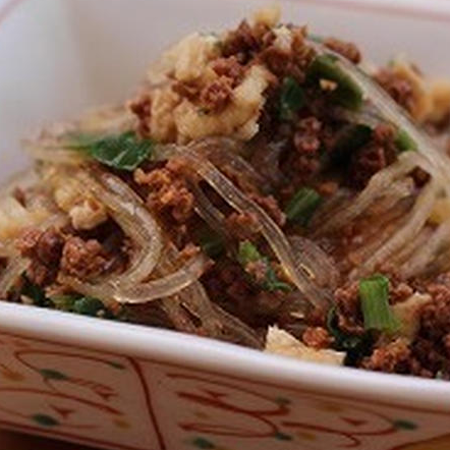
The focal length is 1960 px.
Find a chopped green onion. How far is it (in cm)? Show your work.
Position in the image: (115, 149)
Edges: (67, 145), (150, 153)
Apparent size = √((150 - 67)² + (153 - 145)²) = 83 px
Real size ≈ 1.5 cm
Depth = focal length · real size / apparent size = 1960 · 1.5 / 83 = 35.4 cm
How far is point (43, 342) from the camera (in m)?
0.315
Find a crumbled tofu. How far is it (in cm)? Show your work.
Position in the image: (228, 116)
Edges: (152, 128), (272, 79)
Apparent size = √((272 - 152)² + (128 - 79)²) = 130 px
Real size ≈ 2.3 cm
Depth = focal length · real size / apparent size = 1960 · 2.3 / 130 = 34.7 cm
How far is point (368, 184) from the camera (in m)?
0.360
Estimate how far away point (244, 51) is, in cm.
35.7
